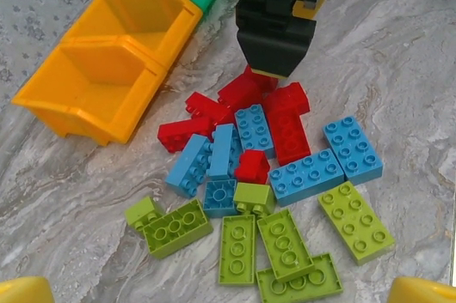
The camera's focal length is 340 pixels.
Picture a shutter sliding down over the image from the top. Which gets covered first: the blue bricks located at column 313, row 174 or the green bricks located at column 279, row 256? the blue bricks
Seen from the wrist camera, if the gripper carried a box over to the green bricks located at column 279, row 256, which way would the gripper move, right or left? right
